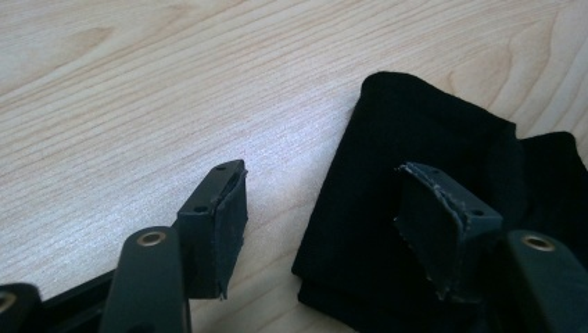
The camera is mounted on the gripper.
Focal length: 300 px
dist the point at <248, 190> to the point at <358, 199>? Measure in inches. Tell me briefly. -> It's about 1.6 in.
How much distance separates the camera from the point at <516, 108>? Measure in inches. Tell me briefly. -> 6.0 in, roughly.
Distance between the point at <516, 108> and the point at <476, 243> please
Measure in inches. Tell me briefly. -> That's roughly 4.8 in.
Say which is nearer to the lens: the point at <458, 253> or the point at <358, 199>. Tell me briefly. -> Closer: the point at <458, 253>
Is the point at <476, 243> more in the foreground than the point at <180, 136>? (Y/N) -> Y
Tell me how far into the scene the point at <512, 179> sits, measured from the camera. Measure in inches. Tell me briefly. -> Close to 4.4 in.
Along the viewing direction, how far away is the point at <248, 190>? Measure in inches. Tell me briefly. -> Roughly 4.4 in.
